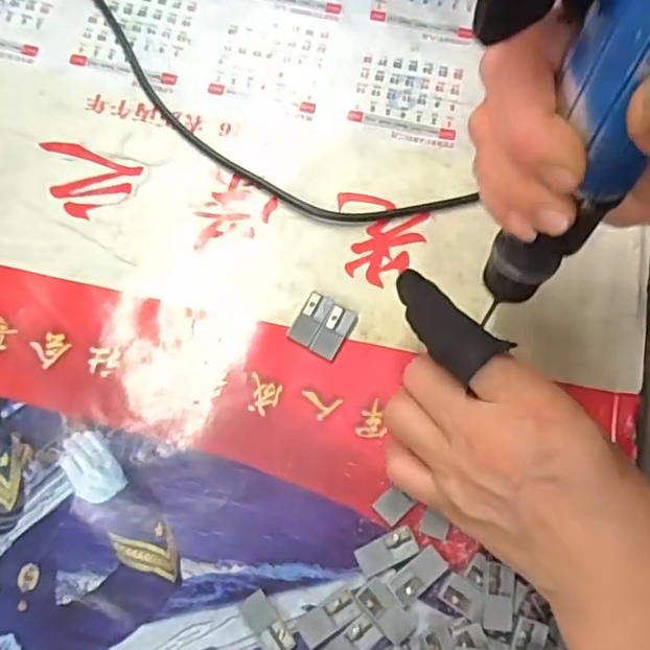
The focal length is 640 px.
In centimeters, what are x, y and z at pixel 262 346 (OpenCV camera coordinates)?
(-3.1, 1.1, 32.2)

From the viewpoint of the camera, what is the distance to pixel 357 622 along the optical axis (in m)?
0.28

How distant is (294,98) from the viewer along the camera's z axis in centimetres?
36.7

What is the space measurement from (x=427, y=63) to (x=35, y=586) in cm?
34.5

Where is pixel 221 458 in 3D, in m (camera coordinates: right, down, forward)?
(-0.050, 0.064, 0.305)

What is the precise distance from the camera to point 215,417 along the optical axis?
12.23 inches

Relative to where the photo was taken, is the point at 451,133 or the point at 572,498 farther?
the point at 451,133

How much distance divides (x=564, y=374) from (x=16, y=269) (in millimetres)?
285

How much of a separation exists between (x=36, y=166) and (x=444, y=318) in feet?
0.78

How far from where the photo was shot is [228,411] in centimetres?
31.2

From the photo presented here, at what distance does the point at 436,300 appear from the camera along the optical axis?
277 millimetres

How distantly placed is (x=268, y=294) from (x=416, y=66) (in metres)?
0.17

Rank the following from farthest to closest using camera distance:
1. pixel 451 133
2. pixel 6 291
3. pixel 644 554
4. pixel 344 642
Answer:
pixel 451 133 > pixel 6 291 > pixel 344 642 > pixel 644 554

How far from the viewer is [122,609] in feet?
0.94

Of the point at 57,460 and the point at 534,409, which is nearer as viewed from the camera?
the point at 534,409

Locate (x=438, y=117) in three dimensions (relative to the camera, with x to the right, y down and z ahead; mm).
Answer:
(65, -119, 365)

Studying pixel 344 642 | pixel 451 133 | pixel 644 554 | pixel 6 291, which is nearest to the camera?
pixel 644 554

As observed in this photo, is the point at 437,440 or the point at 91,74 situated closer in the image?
the point at 437,440

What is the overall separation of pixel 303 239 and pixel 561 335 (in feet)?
0.47

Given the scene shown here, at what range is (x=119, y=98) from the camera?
36.3 cm

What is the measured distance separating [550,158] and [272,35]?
0.803 feet

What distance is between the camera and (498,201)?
0.714ft

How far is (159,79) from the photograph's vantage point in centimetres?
36.7
